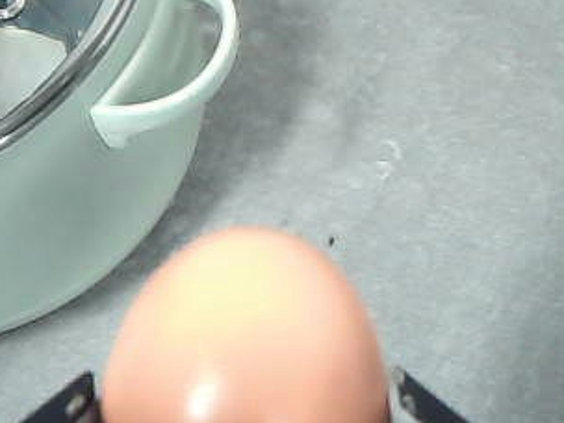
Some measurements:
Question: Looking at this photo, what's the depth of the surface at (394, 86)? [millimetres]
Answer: about 433 millimetres

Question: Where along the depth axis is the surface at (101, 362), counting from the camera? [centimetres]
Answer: about 37.4 centimetres

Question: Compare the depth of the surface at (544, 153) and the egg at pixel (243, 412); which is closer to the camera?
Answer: the egg at pixel (243, 412)

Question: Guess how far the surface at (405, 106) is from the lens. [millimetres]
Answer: about 427 millimetres

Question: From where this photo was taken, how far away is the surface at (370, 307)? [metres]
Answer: about 0.378 metres

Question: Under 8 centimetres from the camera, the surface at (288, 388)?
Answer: no

